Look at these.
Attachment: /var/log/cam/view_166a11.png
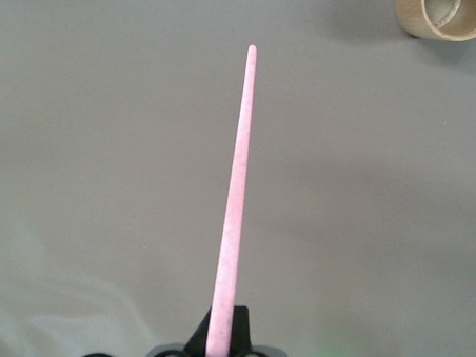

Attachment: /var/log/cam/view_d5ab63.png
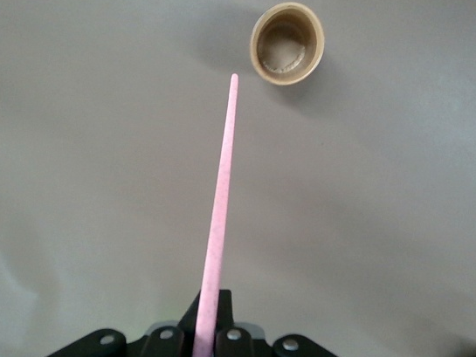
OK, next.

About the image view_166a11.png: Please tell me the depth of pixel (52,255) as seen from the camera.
69.3cm
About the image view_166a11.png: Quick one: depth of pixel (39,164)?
63.8cm
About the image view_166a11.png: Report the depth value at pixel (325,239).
60.2cm
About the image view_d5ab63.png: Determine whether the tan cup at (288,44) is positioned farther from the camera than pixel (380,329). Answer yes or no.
no
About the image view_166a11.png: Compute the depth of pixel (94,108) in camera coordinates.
59.2cm
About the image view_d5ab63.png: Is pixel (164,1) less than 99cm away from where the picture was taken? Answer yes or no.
yes
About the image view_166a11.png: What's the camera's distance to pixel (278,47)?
52.4cm
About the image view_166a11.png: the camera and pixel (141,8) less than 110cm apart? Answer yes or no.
yes
